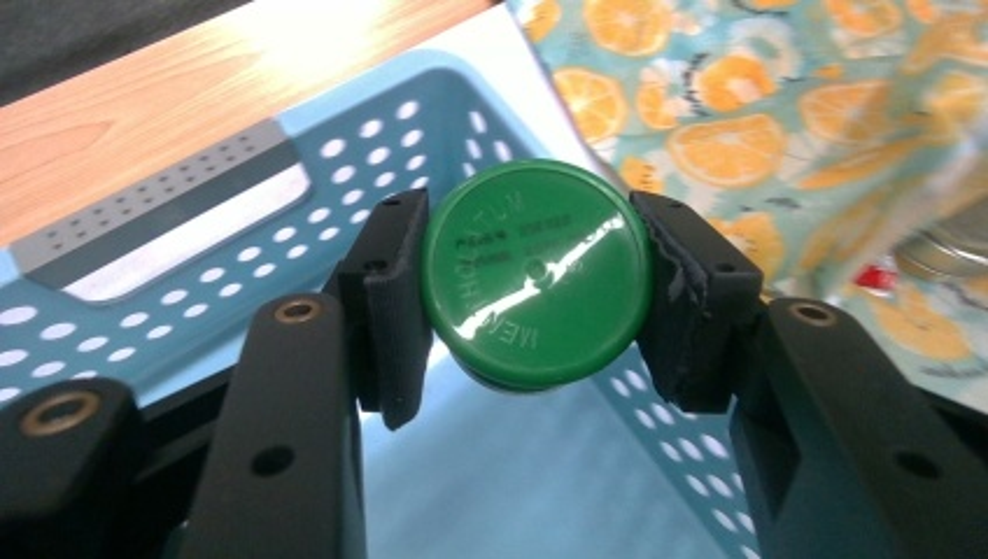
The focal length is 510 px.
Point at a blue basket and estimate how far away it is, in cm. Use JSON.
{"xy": [350, 150], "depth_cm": 17.8}
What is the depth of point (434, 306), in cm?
8.7
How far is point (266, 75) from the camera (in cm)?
28.8
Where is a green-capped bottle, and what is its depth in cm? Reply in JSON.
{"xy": [537, 273], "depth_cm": 8.6}
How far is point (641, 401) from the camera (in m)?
0.19
